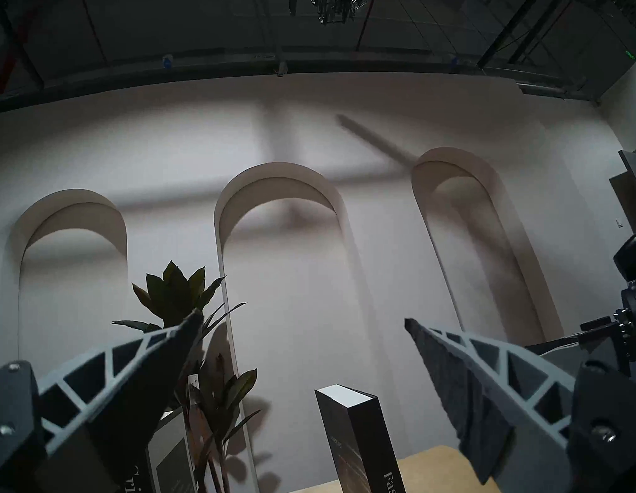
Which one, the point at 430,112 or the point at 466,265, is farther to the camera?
the point at 430,112

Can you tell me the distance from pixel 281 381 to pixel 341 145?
1541 millimetres

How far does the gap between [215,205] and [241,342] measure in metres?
0.80

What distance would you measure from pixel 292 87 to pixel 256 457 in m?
2.39

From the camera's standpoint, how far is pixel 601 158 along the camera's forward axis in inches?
114.48

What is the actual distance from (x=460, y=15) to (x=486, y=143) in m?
3.05

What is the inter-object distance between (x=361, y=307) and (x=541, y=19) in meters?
3.90

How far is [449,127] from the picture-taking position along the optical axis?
229.0 centimetres

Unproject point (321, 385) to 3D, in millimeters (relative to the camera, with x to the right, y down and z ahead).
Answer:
(23, 785, 1685)

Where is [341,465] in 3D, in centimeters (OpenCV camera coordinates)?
(3.2, 28.4, 37.0)

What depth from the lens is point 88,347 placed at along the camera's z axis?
59.73 inches

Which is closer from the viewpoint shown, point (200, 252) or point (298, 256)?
point (200, 252)

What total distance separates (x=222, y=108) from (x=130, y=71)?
0.76 meters

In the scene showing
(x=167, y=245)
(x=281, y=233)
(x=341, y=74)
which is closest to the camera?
(x=167, y=245)

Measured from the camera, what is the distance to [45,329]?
1.50 meters

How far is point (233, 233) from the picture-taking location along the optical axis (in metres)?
1.91

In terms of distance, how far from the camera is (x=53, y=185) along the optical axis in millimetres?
1606

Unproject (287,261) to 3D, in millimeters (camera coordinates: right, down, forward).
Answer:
(-190, 92, 1904)

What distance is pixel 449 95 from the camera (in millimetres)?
2424

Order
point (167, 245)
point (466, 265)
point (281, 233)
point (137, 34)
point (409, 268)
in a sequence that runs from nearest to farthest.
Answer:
point (167, 245), point (409, 268), point (281, 233), point (466, 265), point (137, 34)

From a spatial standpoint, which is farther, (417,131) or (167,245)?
(417,131)

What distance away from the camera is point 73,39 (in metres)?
2.82

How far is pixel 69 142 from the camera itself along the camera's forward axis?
172.1 cm
